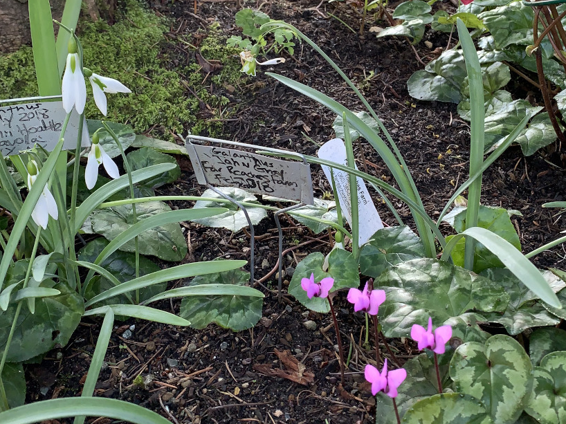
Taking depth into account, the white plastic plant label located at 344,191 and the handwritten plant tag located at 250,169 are 68 mm apart.
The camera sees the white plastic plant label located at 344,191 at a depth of 597 mm.
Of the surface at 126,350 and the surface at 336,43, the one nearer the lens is the surface at 126,350.
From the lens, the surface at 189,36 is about 829 mm away.
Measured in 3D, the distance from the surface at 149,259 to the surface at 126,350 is 67 mm.
